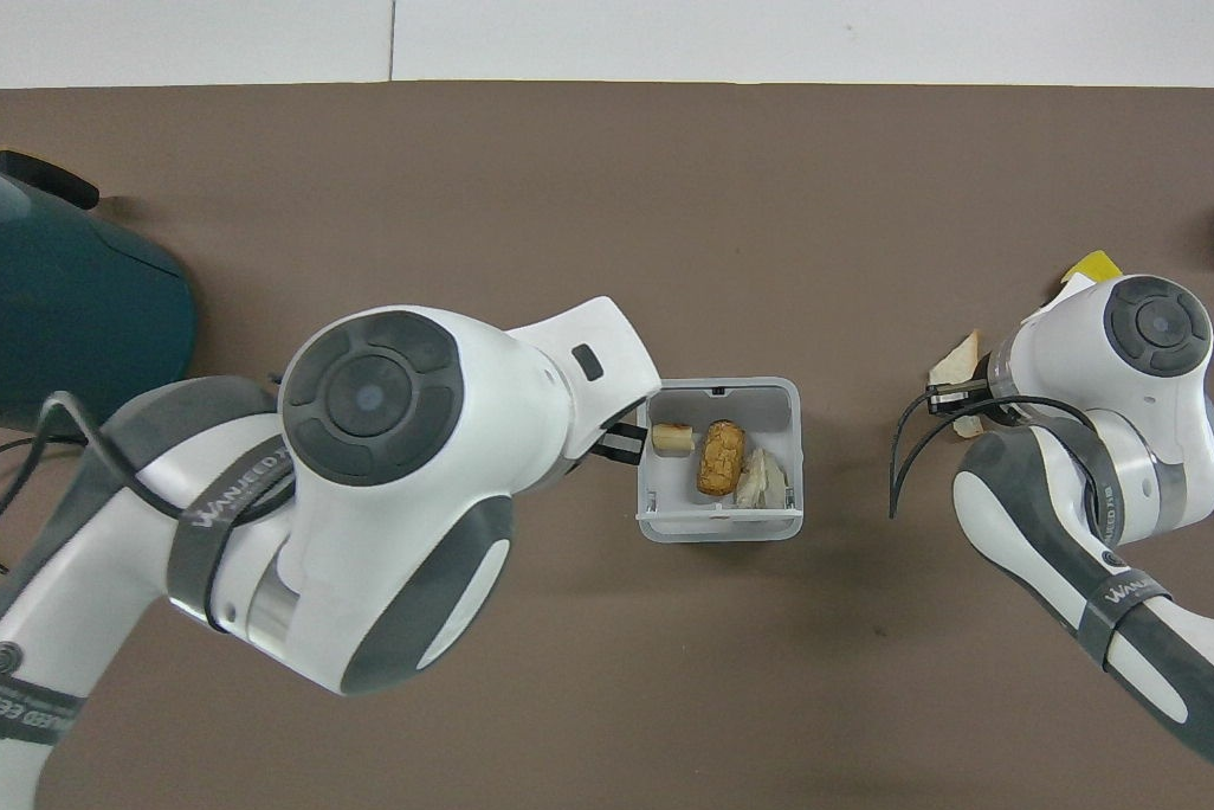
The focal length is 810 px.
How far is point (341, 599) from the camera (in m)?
0.330
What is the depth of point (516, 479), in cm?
38.0
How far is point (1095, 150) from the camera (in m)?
0.886
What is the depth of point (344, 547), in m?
0.321
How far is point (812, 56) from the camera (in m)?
0.908
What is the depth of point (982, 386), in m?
0.706
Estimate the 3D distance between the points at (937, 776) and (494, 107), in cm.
84.9
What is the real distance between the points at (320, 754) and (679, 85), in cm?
79.5
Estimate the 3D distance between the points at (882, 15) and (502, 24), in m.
0.428
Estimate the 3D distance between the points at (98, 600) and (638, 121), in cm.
70.3
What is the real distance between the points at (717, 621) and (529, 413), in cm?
52.6
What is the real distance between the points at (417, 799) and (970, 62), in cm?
97.9
